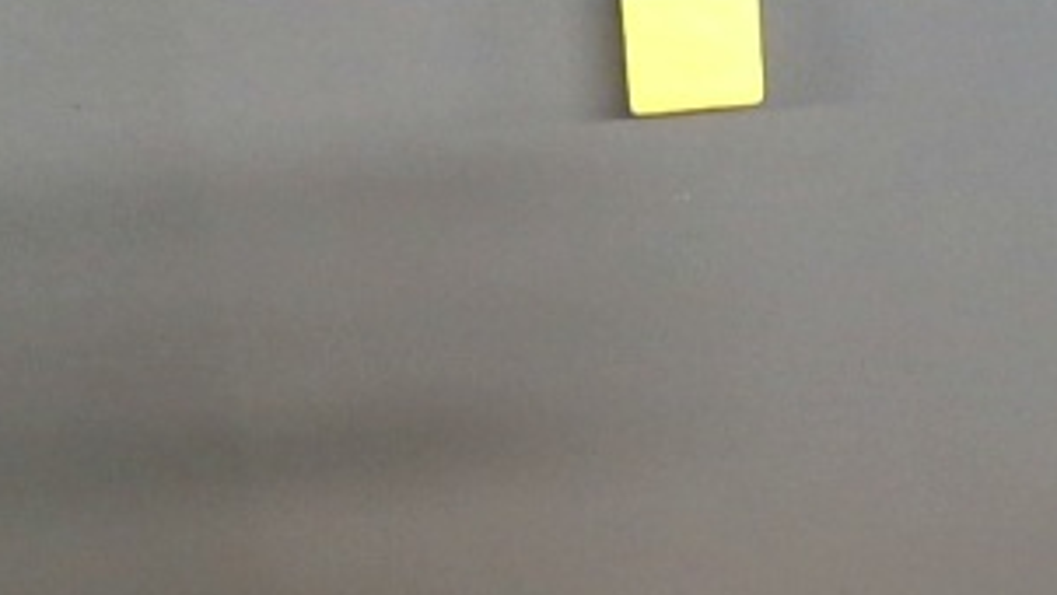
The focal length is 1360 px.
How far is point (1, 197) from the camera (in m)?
0.576
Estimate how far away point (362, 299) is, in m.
0.586
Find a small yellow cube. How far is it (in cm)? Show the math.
Pixel: (691, 22)
Edges: (624, 48), (760, 36)
Span in the image = √((760 - 624)² + (48 - 36)²) = 137 px
True span ≈ 5.2 cm
Distance = focal length · true span / span in the image = 1360 · 5.2 / 137 = 51.6 cm
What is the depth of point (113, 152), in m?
0.569
